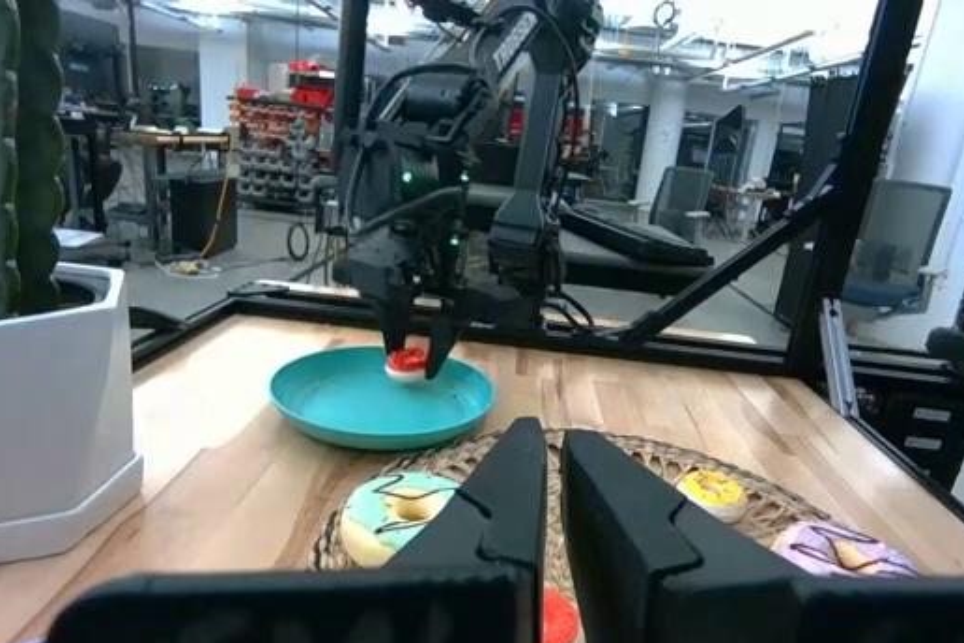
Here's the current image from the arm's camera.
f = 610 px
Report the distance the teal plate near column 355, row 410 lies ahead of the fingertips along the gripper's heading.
Moving straight along its axis, the tool tip reaches the level of the teal plate near column 355, row 410 after 30.5 centimeters.
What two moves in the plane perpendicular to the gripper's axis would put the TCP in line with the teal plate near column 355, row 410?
To center the teal plate near column 355, row 410 on the tool axis, the gripper moves 12.1 centimeters to the left and 14.4 centimeters down.
